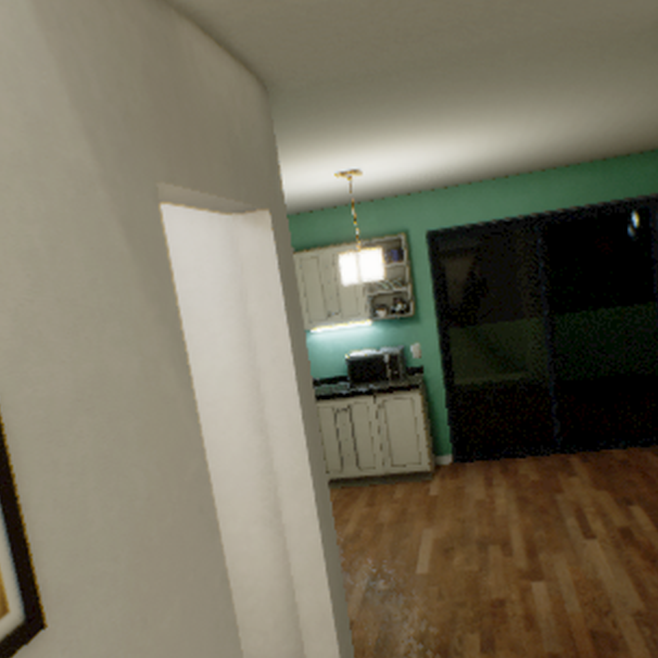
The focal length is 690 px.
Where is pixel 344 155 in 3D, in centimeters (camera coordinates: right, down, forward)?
(7, -90, 384)

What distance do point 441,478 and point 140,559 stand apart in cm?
525

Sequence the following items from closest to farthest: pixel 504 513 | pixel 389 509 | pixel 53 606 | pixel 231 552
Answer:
pixel 53 606 → pixel 231 552 → pixel 504 513 → pixel 389 509

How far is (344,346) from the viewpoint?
6.61 meters

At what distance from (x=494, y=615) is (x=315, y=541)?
1811mm

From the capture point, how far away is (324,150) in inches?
143

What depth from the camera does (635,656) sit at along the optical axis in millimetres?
3020

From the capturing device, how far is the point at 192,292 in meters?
2.33

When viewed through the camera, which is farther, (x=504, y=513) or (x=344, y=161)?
(x=504, y=513)

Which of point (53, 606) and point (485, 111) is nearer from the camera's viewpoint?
point (53, 606)

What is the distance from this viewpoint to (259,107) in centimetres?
221

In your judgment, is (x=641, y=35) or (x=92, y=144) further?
(x=641, y=35)

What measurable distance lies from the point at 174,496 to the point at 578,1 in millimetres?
1708

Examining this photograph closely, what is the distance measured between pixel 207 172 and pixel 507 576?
3.25 metres

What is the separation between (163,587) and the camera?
115cm

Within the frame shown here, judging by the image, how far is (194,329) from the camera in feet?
7.69

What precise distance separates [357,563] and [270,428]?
2605 millimetres

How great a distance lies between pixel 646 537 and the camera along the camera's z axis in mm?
4268

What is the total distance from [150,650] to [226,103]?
138 cm

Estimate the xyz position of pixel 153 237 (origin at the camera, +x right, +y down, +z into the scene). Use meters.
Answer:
(-0.33, -0.16, 1.33)

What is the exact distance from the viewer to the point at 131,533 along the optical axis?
1.08 meters

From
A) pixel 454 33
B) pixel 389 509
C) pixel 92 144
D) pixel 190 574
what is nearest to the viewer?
pixel 92 144

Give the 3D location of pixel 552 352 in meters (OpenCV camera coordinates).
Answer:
(2.00, 0.25, 6.28)
